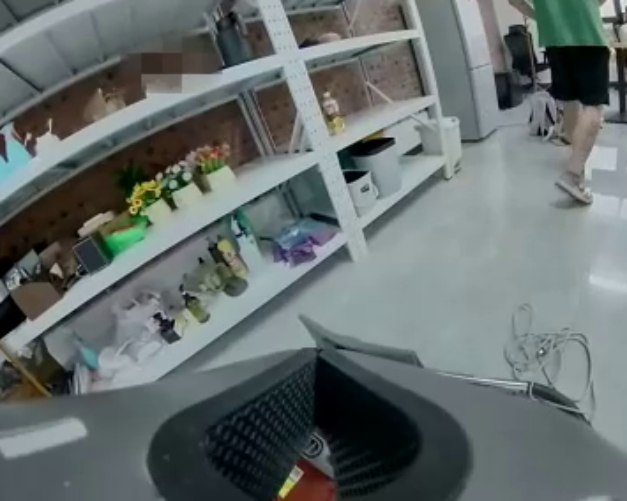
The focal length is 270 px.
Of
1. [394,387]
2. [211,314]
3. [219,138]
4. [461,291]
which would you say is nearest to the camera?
[394,387]

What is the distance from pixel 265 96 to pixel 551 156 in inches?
80.09

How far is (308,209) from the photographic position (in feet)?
5.635

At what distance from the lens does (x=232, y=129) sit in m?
1.432

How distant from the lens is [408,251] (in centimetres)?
126.0

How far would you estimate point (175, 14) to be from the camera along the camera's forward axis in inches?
32.59

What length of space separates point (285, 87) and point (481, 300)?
161.4cm

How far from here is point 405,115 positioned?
1.310 meters

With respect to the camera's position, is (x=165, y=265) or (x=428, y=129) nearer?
(x=165, y=265)

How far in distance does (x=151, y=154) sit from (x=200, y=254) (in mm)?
609

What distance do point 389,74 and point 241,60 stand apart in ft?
5.676

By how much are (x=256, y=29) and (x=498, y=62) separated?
4242 millimetres

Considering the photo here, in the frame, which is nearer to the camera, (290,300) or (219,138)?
(290,300)

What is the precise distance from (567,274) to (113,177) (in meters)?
2.067

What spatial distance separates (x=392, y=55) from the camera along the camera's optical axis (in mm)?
1970

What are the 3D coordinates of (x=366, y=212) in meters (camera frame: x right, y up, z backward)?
(0.268, 0.191, -1.321)

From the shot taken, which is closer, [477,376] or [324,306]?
[477,376]

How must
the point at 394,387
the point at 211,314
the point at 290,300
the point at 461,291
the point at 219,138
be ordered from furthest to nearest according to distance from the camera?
the point at 219,138 → the point at 290,300 → the point at 211,314 → the point at 461,291 → the point at 394,387

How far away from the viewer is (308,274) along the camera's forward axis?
1401 millimetres

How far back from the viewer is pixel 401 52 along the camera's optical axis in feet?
6.590

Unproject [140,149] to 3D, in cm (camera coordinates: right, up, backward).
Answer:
(-90.3, 51.4, -120.0)

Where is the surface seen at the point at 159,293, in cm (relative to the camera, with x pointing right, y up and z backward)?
(-82.2, -23.8, -132.8)

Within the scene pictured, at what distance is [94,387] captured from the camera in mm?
885
